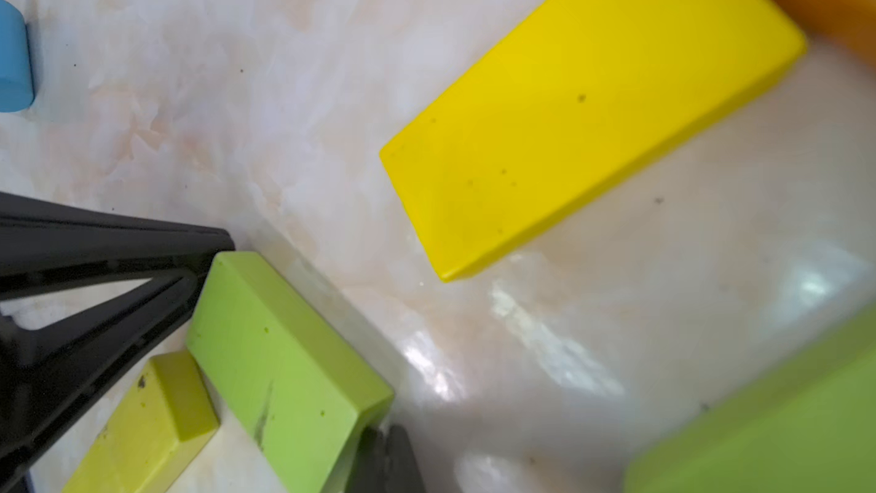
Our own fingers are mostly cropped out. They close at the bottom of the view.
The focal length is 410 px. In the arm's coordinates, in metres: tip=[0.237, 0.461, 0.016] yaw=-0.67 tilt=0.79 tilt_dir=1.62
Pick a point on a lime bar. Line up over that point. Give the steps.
Lime bar: pixel (291, 378)
Spot straight below the gripper: (401, 454)
Gap right in the picture ≈ -0.021 m
Gap up in the picture ≈ 0.017 m
Picture right, in the arm's axes = (cos(yaw), sin(yaw)) = (cos(-0.67), sin(-0.67)) = (0.784, -0.621)
Picture up, in the arm's axes = (-sin(yaw), cos(yaw)) = (0.621, 0.784)
Move = gap right · picture right + gap up · picture up = -0.021 · (0.784, -0.621) + 0.017 · (0.621, 0.784) = (-0.006, 0.026) m
Target = tip + move = (0.237, 0.461) + (-0.006, 0.026) = (0.231, 0.487) m
Length of the move = √((-0.006)² + 0.026²) = 0.027 m
Lined up before moving (within 0.02 m)? 0.027 ≥ 0.02, so no
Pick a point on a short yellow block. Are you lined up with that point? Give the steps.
Short yellow block: pixel (656, 40)
Spot straight below the gripper: (401, 454)
Gap right in the picture ≈ 0.054 m
Gap up in the picture ≈ 0.073 m
Picture right, in the arm's axes = (cos(yaw), sin(yaw)) = (cos(-0.67), sin(-0.67)) = (0.784, -0.621)
Picture up, in the arm's axes = (-sin(yaw), cos(yaw)) = (0.621, 0.784)
Move = gap right · picture right + gap up · picture up = 0.054 · (0.784, -0.621) + 0.073 · (0.621, 0.784) = (0.088, 0.024) m
Target = tip + move = (0.237, 0.461) + (0.088, 0.024) = (0.325, 0.485) m
Length of the move = √(0.088² + 0.024²) = 0.091 m
Lined up (within 0.02 m)? 0.091 ≥ 0.02, so no
